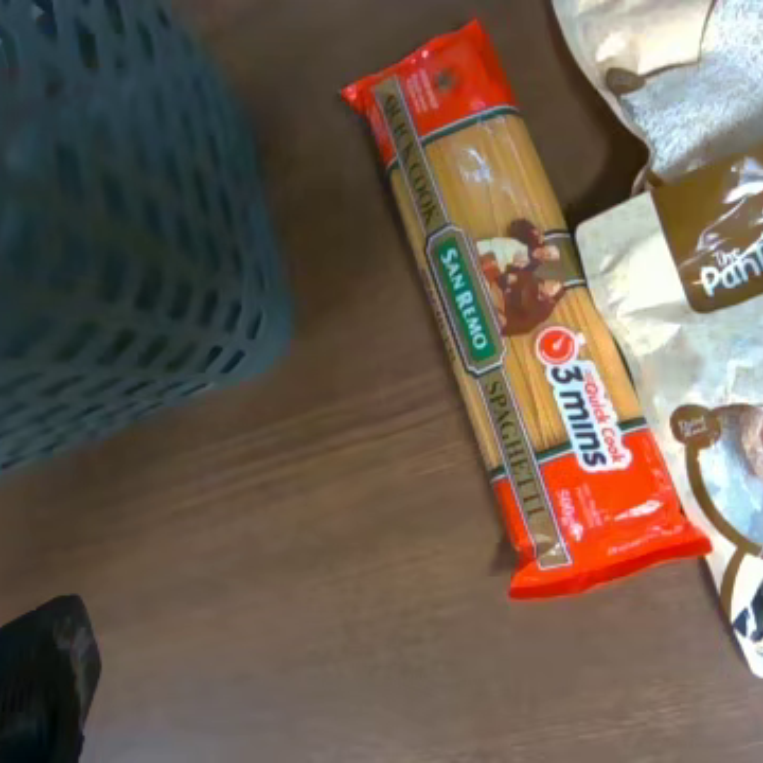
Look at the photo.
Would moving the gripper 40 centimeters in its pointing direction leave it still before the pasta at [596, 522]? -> No.
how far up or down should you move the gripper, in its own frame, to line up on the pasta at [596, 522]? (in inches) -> Shift 4.9 inches down.
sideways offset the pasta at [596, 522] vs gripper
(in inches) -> It comes to 2.9 inches to the right.
